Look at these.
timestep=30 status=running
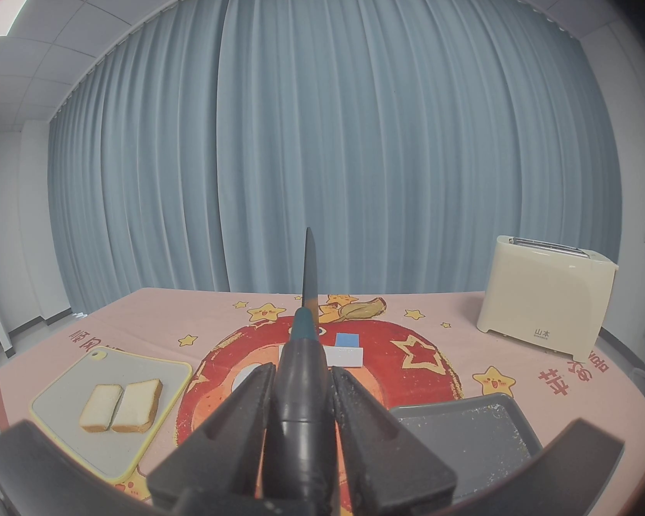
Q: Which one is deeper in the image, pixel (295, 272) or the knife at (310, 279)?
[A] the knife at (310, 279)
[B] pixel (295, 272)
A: B
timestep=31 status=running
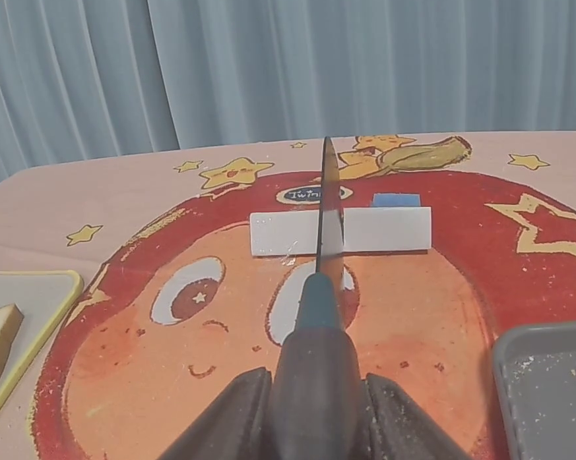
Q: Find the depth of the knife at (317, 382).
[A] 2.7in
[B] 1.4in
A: A
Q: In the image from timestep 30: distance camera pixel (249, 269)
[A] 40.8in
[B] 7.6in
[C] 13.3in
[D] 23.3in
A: A
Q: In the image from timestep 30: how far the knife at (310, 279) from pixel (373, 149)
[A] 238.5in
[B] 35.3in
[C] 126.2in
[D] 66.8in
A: B
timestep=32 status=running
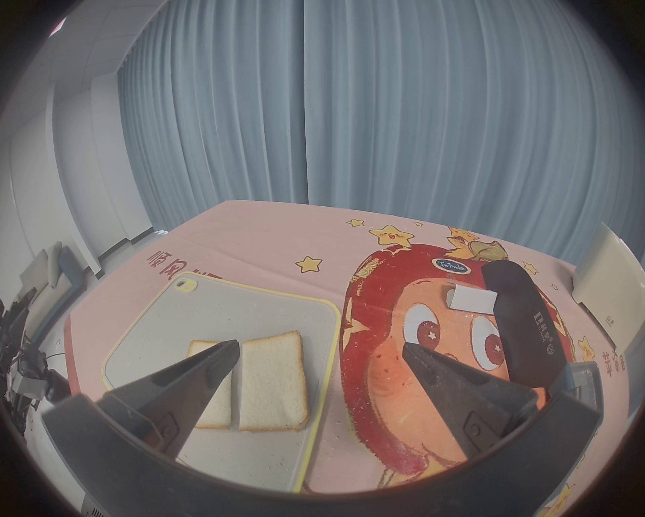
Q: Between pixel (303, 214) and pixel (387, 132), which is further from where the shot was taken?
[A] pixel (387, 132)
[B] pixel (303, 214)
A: A
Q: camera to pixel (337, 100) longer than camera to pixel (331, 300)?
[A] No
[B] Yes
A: B
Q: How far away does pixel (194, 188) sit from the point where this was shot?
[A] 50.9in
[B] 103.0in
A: A
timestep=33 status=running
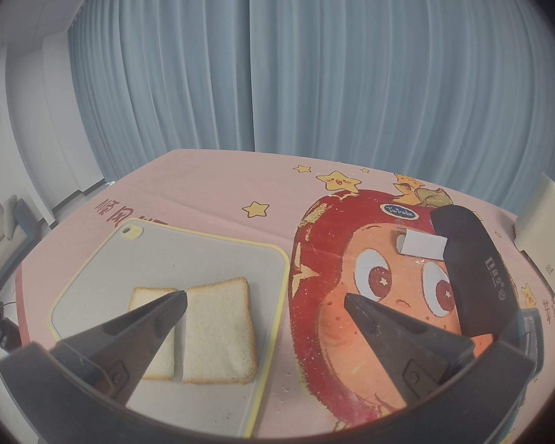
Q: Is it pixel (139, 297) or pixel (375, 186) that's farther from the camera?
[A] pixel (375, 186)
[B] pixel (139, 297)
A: A
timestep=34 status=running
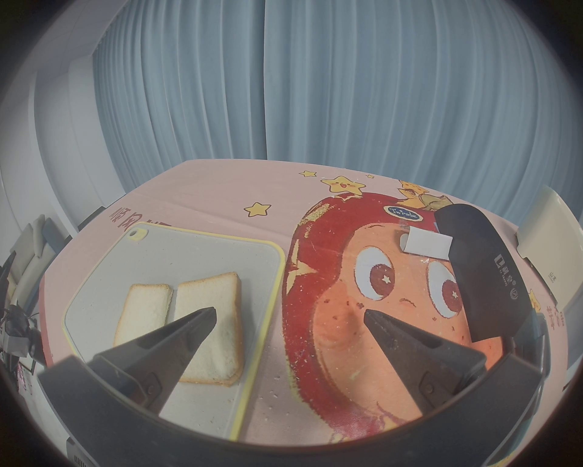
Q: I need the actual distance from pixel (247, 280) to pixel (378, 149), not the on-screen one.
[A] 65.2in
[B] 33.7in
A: B
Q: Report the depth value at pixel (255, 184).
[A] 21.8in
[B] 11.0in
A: B
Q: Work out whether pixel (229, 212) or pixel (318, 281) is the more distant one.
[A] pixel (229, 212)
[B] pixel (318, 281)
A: A
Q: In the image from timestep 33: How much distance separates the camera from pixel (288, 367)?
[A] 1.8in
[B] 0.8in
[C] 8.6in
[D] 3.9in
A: D
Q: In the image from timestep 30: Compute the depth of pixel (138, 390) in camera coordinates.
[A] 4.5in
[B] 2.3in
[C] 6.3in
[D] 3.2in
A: C
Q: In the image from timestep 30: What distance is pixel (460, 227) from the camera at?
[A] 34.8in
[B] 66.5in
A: A
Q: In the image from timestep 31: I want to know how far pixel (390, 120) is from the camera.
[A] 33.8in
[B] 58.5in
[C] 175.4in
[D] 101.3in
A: A
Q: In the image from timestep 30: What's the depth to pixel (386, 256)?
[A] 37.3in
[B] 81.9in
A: A
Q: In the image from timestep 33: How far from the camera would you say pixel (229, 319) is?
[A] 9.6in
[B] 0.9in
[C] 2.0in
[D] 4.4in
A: D
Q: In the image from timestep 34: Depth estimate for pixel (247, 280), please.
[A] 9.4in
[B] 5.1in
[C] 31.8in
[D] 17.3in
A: B
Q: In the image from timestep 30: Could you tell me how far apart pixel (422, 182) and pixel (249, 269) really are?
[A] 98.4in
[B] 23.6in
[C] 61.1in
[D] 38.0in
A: D
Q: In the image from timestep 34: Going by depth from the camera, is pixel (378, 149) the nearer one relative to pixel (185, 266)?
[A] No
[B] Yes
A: A
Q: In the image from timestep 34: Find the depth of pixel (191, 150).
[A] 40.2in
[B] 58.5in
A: A
